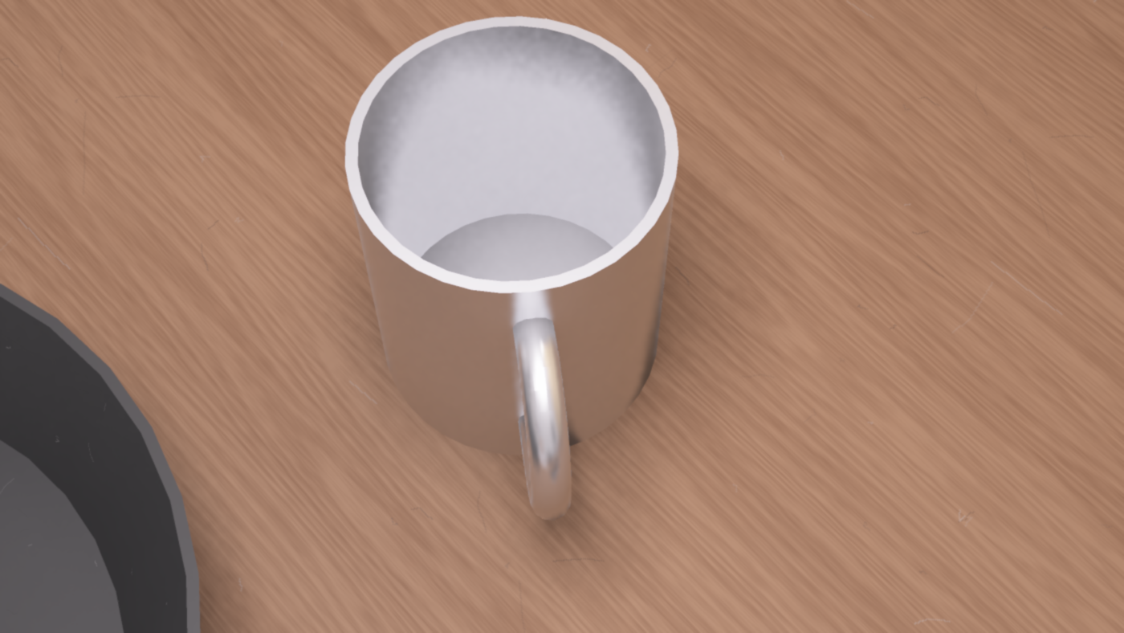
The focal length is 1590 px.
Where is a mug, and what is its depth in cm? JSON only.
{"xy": [515, 201], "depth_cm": 47.3}
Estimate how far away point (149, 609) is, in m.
0.400
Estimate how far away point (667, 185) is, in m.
0.379
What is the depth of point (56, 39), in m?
0.516
